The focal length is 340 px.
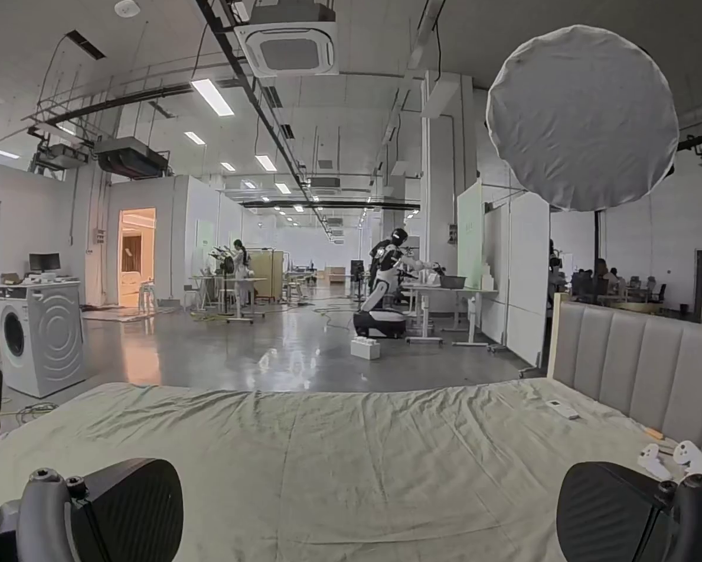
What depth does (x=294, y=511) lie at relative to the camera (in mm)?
553

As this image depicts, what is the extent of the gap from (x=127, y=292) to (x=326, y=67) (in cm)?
621.7

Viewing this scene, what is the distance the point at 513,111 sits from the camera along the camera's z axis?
1.195 m

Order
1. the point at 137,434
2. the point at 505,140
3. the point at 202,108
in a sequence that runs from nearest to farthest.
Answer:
the point at 137,434, the point at 505,140, the point at 202,108

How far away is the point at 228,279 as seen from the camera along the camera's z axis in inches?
243.84

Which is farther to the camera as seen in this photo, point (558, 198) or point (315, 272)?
point (315, 272)

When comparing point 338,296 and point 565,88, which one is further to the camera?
point 338,296

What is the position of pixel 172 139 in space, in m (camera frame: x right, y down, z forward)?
(-4.255, -3.363, 6.855)

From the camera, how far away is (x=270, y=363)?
10.942 ft

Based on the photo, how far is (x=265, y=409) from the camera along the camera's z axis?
1055mm

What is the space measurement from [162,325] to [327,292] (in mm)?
3648

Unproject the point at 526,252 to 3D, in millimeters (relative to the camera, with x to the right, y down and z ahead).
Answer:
(1792, -309, 3135)

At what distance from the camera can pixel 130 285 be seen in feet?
21.434

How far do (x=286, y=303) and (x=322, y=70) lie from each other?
509.7 cm

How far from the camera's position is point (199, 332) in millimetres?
4748

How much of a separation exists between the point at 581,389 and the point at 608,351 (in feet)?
0.705

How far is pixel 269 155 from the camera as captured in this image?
24.903 feet

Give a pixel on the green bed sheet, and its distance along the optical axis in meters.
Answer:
(357, 489), 0.637 meters
